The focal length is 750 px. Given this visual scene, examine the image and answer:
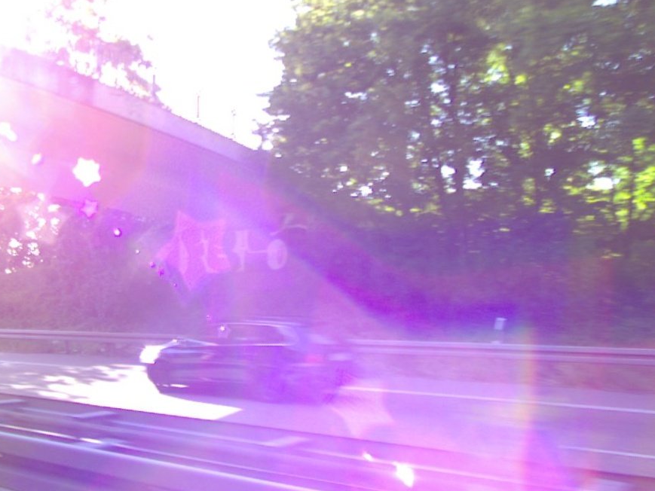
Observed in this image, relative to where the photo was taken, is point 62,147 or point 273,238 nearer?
point 62,147

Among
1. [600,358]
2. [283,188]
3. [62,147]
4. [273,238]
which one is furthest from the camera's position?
[273,238]

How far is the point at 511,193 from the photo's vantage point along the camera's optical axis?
19.6m

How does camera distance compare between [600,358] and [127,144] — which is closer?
[600,358]

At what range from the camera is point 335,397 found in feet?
40.5

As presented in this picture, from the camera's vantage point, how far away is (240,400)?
13.2 m

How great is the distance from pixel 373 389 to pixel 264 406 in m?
1.88

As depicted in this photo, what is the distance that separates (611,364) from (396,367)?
20.5 ft

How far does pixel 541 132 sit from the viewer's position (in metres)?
19.8

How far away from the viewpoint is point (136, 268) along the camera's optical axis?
1091 inches

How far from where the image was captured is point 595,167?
21.9 m

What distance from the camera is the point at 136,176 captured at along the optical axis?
781 inches

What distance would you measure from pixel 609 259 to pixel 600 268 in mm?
2934

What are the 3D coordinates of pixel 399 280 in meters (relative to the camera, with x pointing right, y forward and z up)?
(1.98, 22.34, -0.99)

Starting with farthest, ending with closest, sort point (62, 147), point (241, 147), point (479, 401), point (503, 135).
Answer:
point (241, 147)
point (503, 135)
point (62, 147)
point (479, 401)

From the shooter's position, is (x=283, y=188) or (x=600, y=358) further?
(x=283, y=188)

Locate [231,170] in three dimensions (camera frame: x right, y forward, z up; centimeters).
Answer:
(-290, 2260, 221)

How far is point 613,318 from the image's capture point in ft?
65.5

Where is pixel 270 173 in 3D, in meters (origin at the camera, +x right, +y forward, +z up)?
(-1.69, 22.21, 2.05)

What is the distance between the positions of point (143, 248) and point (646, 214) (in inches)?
802

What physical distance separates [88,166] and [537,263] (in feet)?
41.1

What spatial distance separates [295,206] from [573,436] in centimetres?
1661

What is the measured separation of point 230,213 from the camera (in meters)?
26.9
